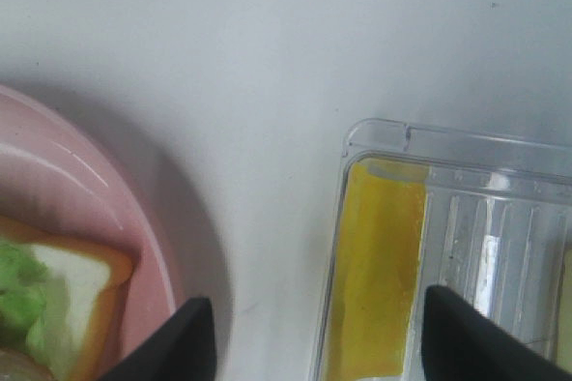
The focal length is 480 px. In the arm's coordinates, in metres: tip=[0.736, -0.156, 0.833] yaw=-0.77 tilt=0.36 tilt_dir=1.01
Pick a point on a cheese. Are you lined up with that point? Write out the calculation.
Cheese: at (372, 267)
Where the gripper would land: (320, 272)
Gap right in the picture ≈ 0.021 m
Gap up in the picture ≈ 0.005 m
Picture right, in the arm's axes = (cos(yaw), sin(yaw)) = (cos(-0.77), sin(-0.77)) = (0.718, -0.696)
Picture up, in the arm's axes = (-sin(yaw), cos(yaw)) = (0.696, 0.718)
Move = gap right * picture right + gap up * picture up = 0.021 * (0.718, -0.696) + 0.005 * (0.696, 0.718) = (0.019, -0.011) m
Goal = tip + move = (0.736, -0.156) + (0.019, -0.011) = (0.755, -0.167) m
Distance to move = sqrt(0.019^2 + (-0.011)^2) = 0.022 m
Lined up (within 0.02 m)? 0.022 >= 0.02, so no
